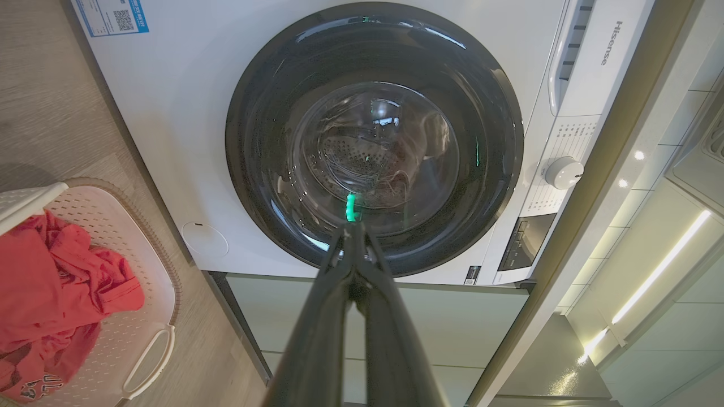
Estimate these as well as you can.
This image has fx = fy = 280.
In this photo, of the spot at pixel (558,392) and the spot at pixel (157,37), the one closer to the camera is the spot at pixel (157,37).
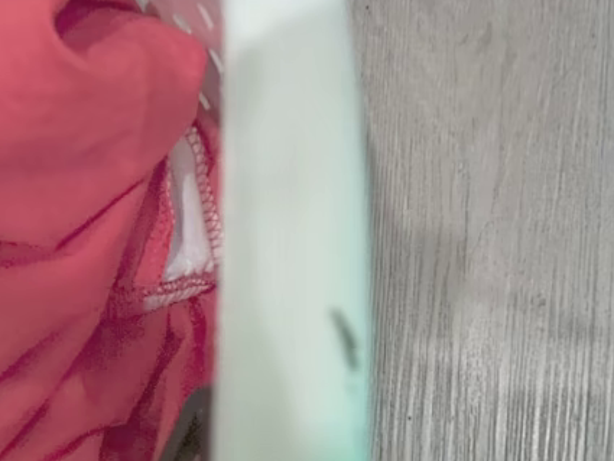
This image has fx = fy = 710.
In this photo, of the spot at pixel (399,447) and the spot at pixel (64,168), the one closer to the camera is the spot at pixel (64,168).
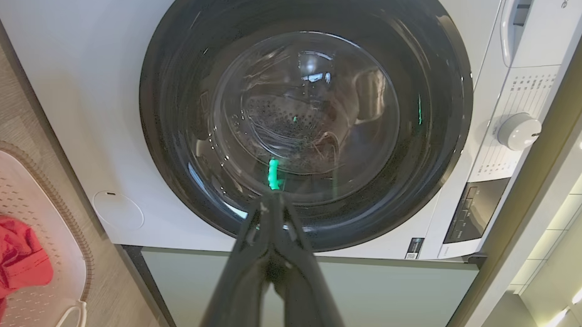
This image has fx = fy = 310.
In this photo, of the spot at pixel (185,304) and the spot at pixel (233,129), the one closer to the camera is the spot at pixel (233,129).
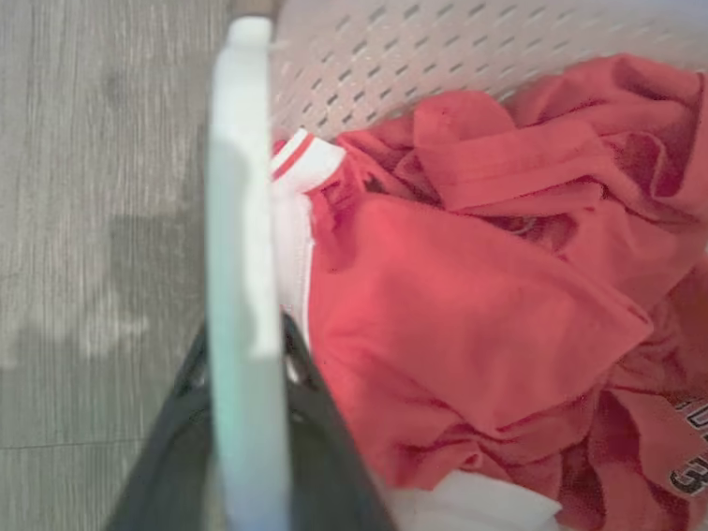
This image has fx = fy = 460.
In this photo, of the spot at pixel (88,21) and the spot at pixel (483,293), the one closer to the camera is the spot at pixel (483,293).
